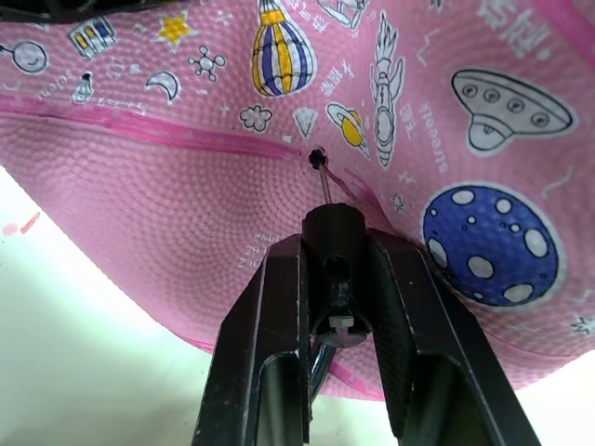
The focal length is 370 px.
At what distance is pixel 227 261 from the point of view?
106 mm

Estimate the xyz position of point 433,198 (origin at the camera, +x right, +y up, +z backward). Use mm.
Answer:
(26, 4, -71)

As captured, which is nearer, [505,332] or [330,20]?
[505,332]

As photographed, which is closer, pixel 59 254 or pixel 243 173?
pixel 243 173

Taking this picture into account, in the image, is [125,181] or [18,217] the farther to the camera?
[18,217]

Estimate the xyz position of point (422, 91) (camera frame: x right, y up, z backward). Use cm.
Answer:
(2.2, 2.3, -6.4)

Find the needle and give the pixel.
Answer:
[324,186]

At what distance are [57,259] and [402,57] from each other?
0.639 feet

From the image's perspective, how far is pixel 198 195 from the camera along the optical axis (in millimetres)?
96

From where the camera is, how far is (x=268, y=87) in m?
0.101

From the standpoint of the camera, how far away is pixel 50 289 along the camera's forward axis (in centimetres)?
18.7

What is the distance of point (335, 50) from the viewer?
9.2cm

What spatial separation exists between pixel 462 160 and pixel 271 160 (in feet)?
0.191

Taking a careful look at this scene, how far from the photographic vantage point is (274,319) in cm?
6.3

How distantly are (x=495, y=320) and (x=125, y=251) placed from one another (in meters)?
0.089

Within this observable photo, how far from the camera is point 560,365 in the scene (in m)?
0.071

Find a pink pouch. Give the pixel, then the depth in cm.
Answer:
[186, 186], 9.3 cm

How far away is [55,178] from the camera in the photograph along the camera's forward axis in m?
0.087
